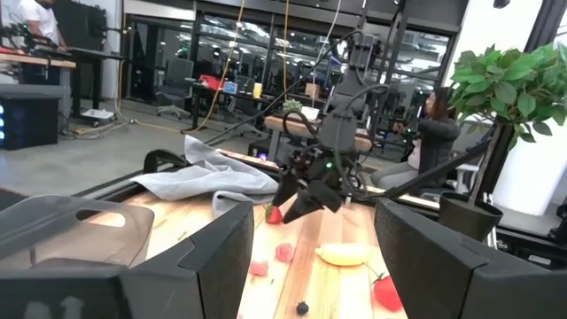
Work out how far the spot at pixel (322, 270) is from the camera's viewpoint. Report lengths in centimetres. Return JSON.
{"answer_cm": 44.7}

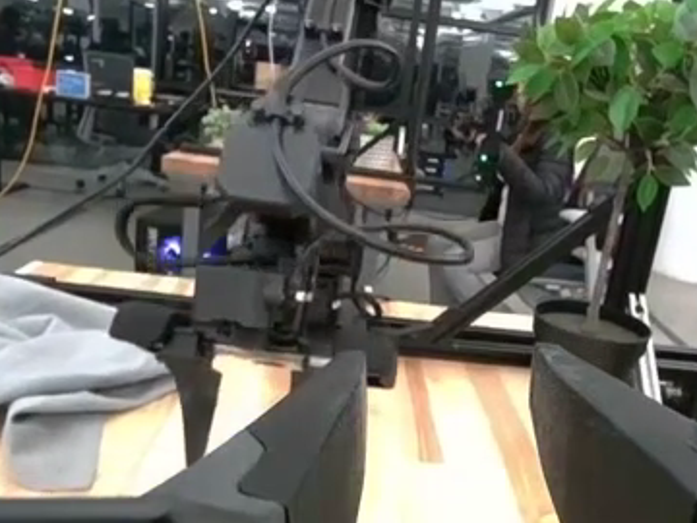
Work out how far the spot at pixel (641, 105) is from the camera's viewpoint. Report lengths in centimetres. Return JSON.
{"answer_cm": 54.8}

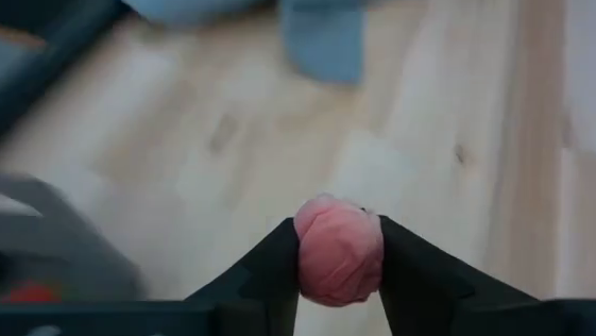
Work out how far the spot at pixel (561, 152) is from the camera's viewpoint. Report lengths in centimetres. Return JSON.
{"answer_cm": 21.5}

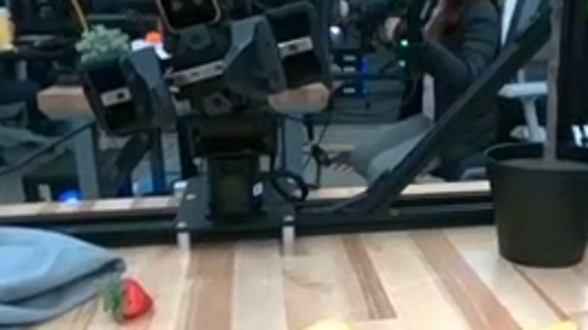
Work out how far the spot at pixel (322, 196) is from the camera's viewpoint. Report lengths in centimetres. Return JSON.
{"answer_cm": 87.0}

